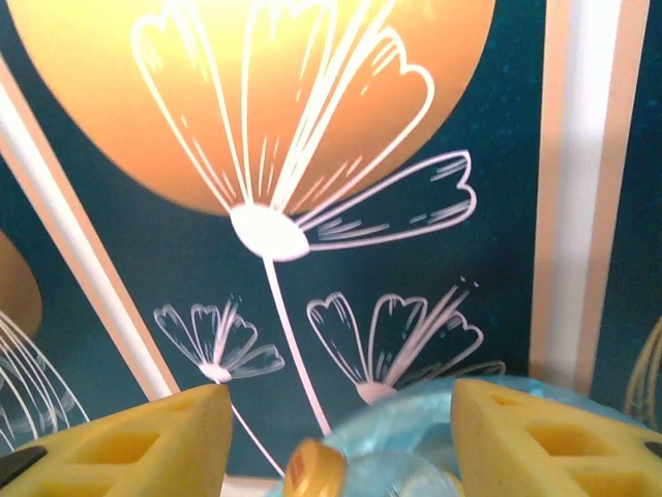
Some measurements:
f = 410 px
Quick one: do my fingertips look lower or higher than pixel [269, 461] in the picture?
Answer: Higher
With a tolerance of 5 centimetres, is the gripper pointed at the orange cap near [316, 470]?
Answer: No
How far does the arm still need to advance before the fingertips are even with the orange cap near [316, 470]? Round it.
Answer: 5 centimetres
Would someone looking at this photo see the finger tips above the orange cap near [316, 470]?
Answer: Yes
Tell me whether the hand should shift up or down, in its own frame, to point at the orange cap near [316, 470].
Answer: Down
